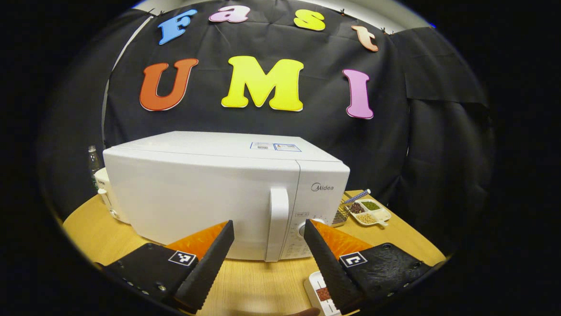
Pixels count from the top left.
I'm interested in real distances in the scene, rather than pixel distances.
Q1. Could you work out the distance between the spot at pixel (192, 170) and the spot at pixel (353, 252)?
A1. About 0.172 m.

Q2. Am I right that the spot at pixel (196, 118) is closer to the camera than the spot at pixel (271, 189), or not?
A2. No.

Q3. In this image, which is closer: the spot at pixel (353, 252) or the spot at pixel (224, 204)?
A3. The spot at pixel (353, 252).

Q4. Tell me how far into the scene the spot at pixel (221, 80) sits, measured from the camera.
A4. About 0.518 m.

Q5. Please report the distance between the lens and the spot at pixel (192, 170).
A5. About 0.148 m.

